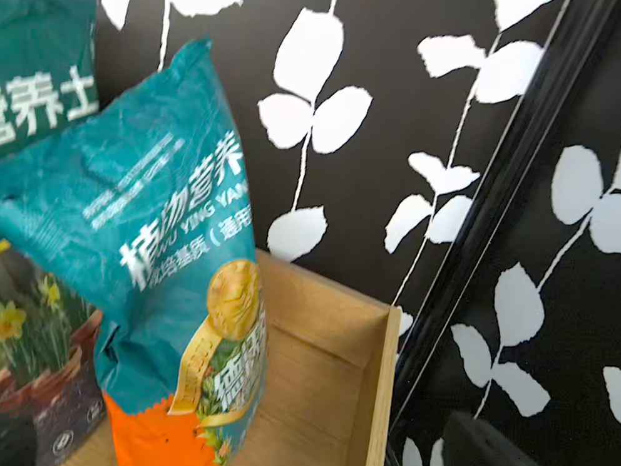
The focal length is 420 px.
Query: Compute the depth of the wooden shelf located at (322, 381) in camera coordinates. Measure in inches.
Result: 18.0
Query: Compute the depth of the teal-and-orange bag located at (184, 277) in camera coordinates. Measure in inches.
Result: 10.8
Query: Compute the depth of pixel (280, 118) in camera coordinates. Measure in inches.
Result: 19.8
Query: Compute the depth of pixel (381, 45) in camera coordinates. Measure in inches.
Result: 19.4
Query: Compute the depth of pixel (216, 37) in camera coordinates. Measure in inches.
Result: 16.9
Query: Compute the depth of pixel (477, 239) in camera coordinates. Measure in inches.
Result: 26.5
